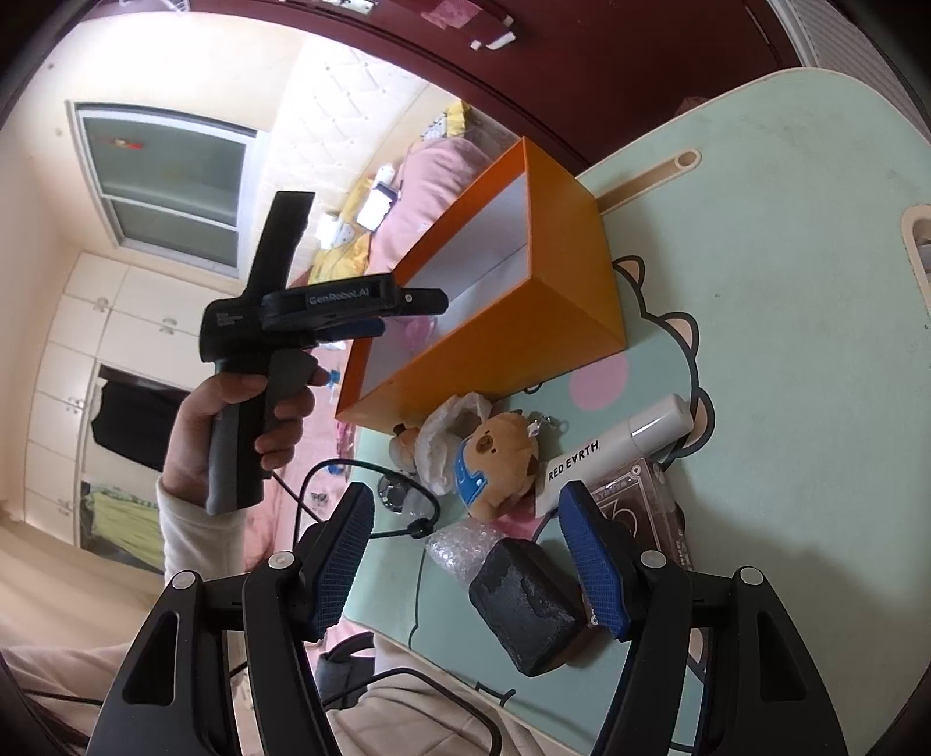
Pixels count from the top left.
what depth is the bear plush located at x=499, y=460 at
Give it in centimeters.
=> 16.8 centimeters.
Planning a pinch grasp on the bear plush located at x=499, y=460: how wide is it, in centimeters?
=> 4.9 centimeters.
